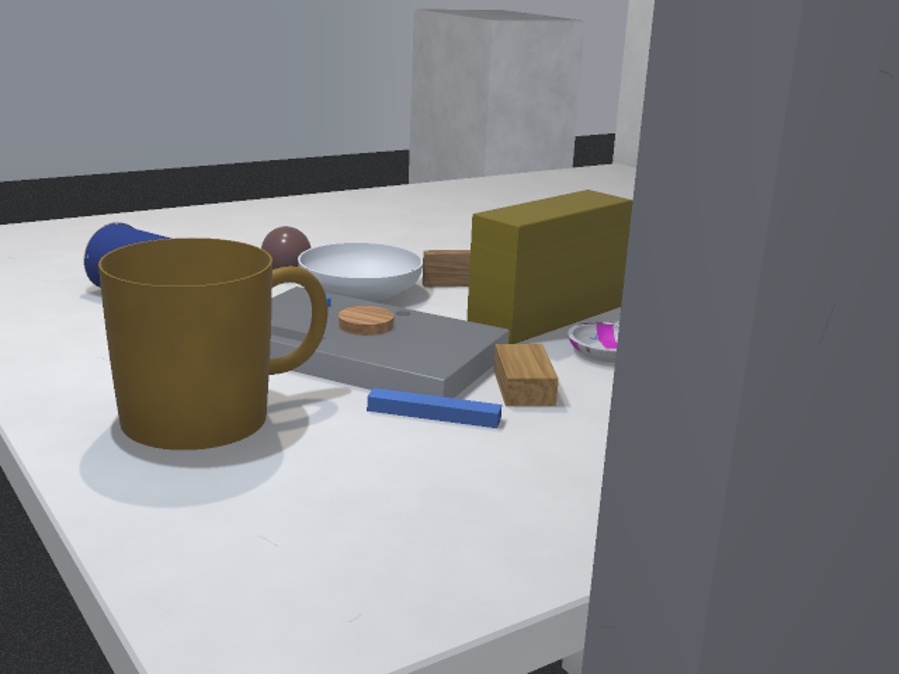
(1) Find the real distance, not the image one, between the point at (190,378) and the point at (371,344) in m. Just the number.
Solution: 0.161
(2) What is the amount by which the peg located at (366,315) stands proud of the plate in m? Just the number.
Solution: 0.008
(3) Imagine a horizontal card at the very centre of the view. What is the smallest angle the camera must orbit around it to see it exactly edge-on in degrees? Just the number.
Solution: 21
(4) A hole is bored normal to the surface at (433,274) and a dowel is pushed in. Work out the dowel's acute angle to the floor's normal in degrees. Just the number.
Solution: 90
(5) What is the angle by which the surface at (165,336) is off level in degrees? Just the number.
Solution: 88
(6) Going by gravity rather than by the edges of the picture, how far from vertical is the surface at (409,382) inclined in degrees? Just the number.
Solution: 0
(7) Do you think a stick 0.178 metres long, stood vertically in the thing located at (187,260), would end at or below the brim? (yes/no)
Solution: no
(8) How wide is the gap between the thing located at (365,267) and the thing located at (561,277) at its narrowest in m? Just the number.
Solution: 0.065
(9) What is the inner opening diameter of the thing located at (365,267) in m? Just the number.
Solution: 0.099
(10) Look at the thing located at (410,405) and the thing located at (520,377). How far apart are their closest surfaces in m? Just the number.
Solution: 0.020
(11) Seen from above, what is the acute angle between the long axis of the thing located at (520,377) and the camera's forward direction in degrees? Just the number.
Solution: 6
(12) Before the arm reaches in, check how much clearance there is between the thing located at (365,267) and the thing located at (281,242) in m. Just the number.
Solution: 0.005
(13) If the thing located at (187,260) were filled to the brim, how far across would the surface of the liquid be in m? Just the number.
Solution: 0.094
